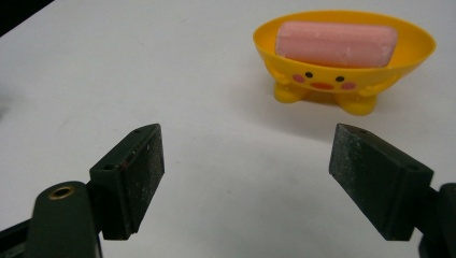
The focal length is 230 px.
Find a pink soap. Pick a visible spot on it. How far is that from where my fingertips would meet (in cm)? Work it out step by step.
Where the fingertips would meet: pixel (245, 146), depth ≈ 11.2 cm
Pink soap: pixel (328, 44), depth ≈ 15.7 cm
Ahead = object depth - fingertip depth = 15.7 - 11.2 = 4.5 cm
Right of the fingertips ≈ 6.0 cm
Down from the fingertips ≈ -6.6 cm
Total distance = √(ahead² + right² + down²) = √(4.5² + 6.0² + (-6.6)²) = 10.0 cm
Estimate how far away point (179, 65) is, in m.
0.29
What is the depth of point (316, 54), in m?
0.16
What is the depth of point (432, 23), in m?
0.25
